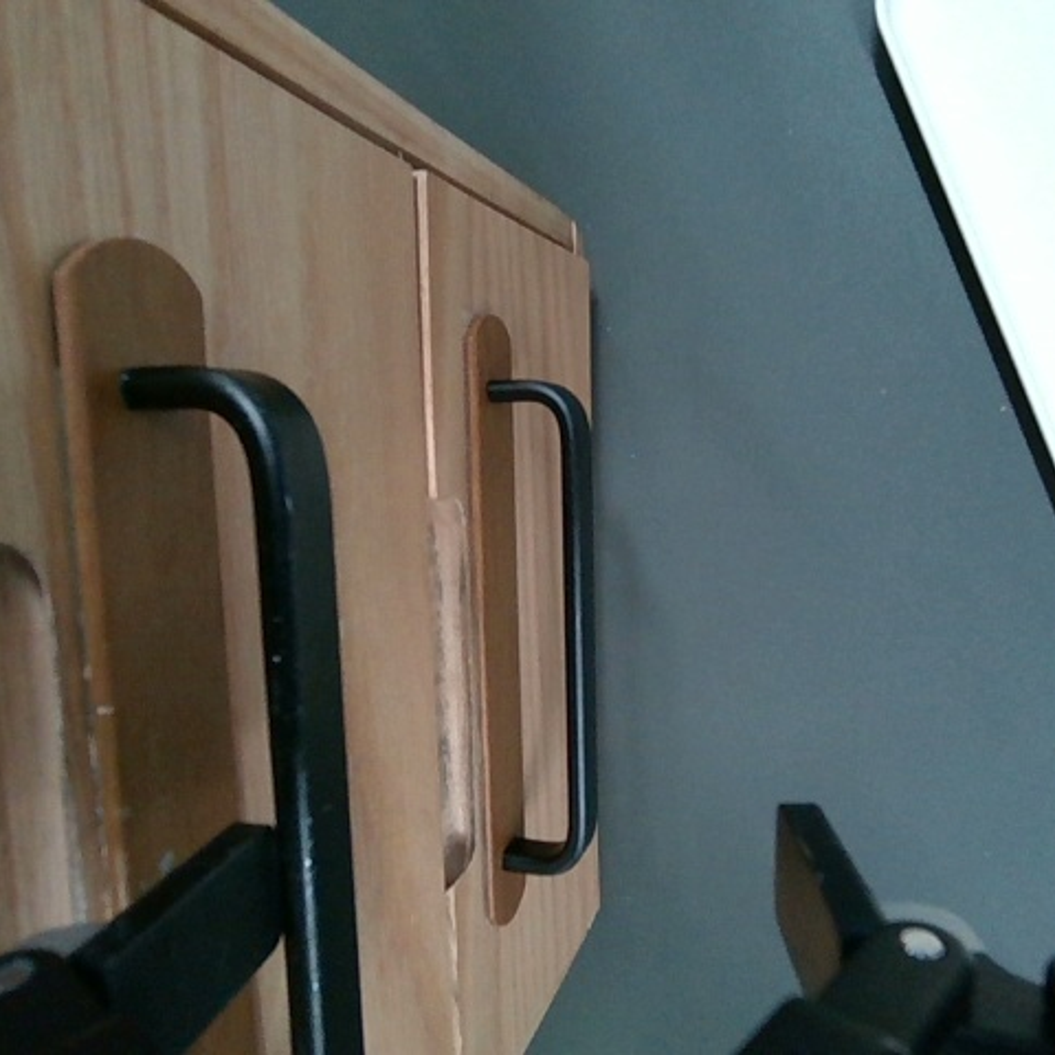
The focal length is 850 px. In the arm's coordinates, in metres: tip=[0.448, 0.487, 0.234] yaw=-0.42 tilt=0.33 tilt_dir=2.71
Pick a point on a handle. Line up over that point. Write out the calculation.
Handle: at (280, 438)
Where the gripper would land: (731, 576)
Gap right in the picture ≈ -0.030 m
Gap up in the picture ≈ 0.071 m
Picture right, in the arm's axes = (cos(yaw), sin(yaw)) = (cos(-0.42), sin(-0.42)) = (0.913, -0.408)
Picture up, in the arm's axes = (-sin(yaw), cos(yaw)) = (0.408, 0.913)
Move = gap right * picture right + gap up * picture up = -0.030 * (0.913, -0.408) + 0.071 * (0.408, 0.913) = (0.002, 0.077) m
Goal = tip + move = (0.448, 0.487) + (0.002, 0.077) = (0.450, 0.564) m
Distance to move = sqrt(0.002^2 + 0.077^2) = 0.077 m
Lined up before moving (within 0.02 m)? 0.077 >= 0.02, so no
